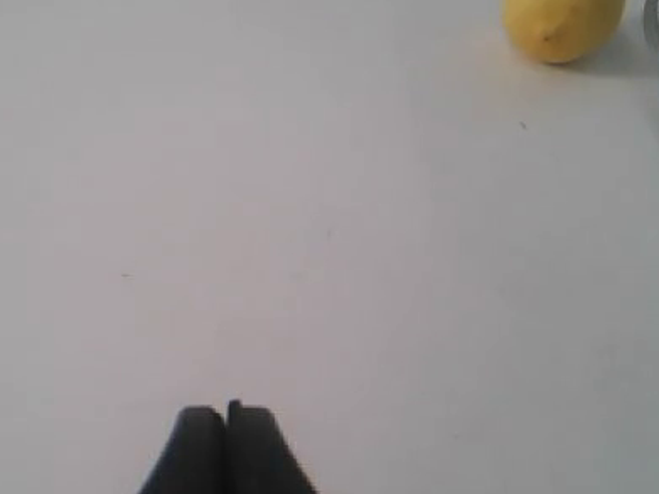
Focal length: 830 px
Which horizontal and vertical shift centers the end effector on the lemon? 15 centimeters to the right / 4 centimeters up
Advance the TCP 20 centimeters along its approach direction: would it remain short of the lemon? yep
